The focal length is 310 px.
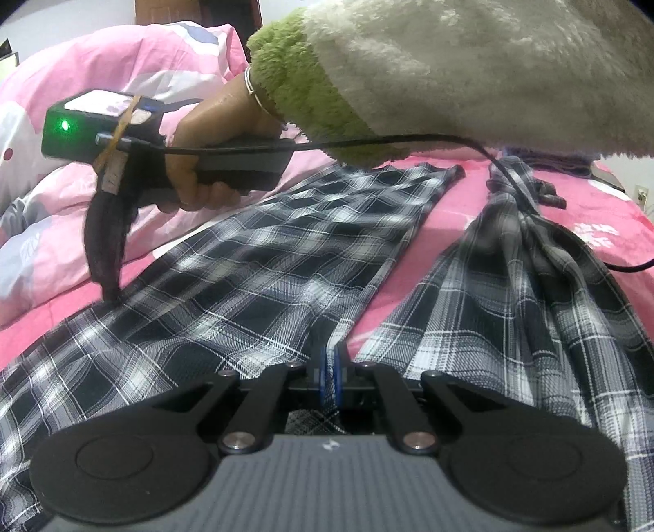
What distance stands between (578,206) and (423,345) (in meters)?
0.329

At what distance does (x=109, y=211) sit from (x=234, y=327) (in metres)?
0.141

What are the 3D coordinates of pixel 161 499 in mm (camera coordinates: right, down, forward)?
(-31, 41, 39)

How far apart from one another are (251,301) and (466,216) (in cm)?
22.5

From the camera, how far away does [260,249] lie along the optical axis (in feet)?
0.979

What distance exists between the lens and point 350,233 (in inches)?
11.65

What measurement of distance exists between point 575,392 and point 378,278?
151 millimetres

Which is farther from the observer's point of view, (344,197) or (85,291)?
(344,197)

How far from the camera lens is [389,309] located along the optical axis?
0.183m

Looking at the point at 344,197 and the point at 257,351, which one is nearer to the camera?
the point at 257,351

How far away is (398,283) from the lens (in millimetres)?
207

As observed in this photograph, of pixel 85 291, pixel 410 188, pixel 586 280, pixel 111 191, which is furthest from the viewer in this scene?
pixel 410 188

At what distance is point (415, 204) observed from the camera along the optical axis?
338mm

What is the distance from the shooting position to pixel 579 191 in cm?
33.9

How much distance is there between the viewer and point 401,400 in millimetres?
81

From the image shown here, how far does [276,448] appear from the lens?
6.0 centimetres

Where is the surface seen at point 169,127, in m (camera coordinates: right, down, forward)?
(-0.280, -0.261, 0.432)
